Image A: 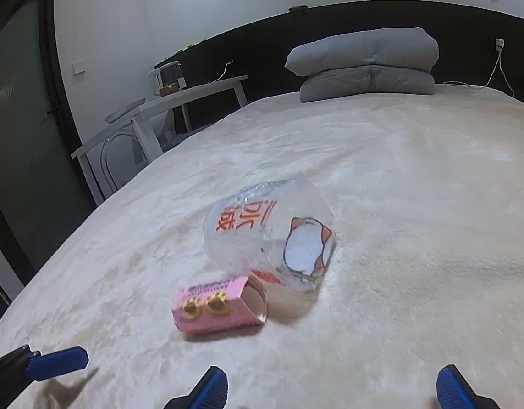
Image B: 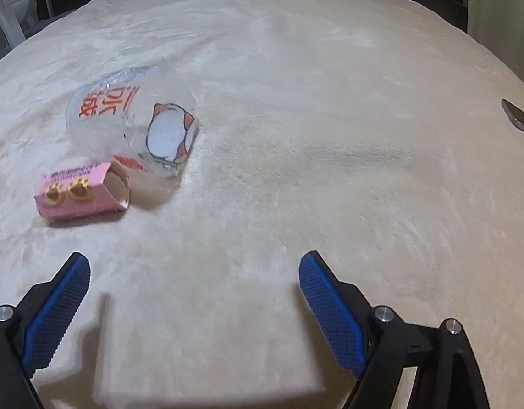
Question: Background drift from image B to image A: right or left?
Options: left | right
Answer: right

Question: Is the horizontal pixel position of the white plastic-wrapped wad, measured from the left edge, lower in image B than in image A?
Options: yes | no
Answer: yes

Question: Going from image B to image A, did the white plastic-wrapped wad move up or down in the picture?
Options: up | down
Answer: down

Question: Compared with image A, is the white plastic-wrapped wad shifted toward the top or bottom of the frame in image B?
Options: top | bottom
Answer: top

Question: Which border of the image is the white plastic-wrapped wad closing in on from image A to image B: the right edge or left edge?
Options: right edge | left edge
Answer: left edge

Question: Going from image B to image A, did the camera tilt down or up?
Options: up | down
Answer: up

